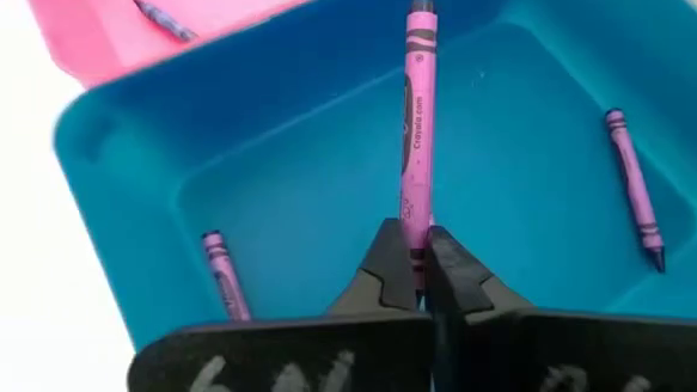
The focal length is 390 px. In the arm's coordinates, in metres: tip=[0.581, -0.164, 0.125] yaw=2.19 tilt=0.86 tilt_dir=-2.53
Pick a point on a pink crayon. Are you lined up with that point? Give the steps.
Pink crayon: at (420, 130)
Going straight down, the gripper lands at: (417, 244)
Gap right in the image ≈ -0.001 m
Gap up in the image ≈ 0.021 m
Image right, in the arm's axes = (cos(yaw), sin(yaw)) = (cos(2.19), sin(2.19)) = (-0.580, 0.814)
Image up, in the arm's axes = (-sin(yaw), cos(yaw)) = (-0.814, -0.580)
Move = gap right · image right + gap up · image up = -0.001 · (-0.580, 0.814) + 0.021 · (-0.814, -0.580) = (-0.017, -0.013) m
Goal = tip + move = (0.581, -0.164) + (-0.017, -0.013) = (0.564, -0.177) m
Length of the move = √((-0.017)² + (-0.013)²) = 0.021 m
Lined up (within 0.02 m)? 0.021 ≥ 0.02, so no
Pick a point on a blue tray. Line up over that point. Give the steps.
Blue tray: at (138, 202)
Going straight down, the gripper lands at: (417, 244)
Gap right in the image ≈ -0.111 m
Gap up in the image ≈ 0.032 m
Image right, in the arm's axes = (cos(yaw), sin(yaw)) = (cos(2.19), sin(2.19)) = (-0.580, 0.814)
Image up, in the arm's axes = (-sin(yaw), cos(yaw)) = (-0.814, -0.580)
Move = gap right · image right + gap up · image up = -0.111 · (-0.580, 0.814) + 0.032 · (-0.814, -0.580) = (0.038, -0.109) m
Goal = tip + move = (0.581, -0.164) + (0.038, -0.109) = (0.619, -0.273) m
Length of the move = √(0.038² + (-0.109)²) = 0.115 m
Already lined up (within 0.02 m)? 0.115 ≥ 0.02, so no
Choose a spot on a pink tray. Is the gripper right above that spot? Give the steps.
Pink tray: at (233, 11)
Going straight down, the gripper lands at: (417, 244)
Gap right in the image ≈ -0.098 m
Gap up in the image ≈ 0.163 m
Image right, in the arm's axes = (cos(yaw), sin(yaw)) = (cos(2.19), sin(2.19)) = (-0.580, 0.814)
Image up, in the arm's axes = (-sin(yaw), cos(yaw)) = (-0.814, -0.580)
Move = gap right · image right + gap up · image up = -0.098 · (-0.580, 0.814) + 0.163 · (-0.814, -0.580) = (-0.076, -0.174) m
Goal = tip + move = (0.581, -0.164) + (-0.076, -0.174) = (0.505, -0.338) m
Length of the move = √((-0.076)² + (-0.174)²) = 0.190 m
Lined up (within 0.02 m)? 0.190 ≥ 0.02, so no
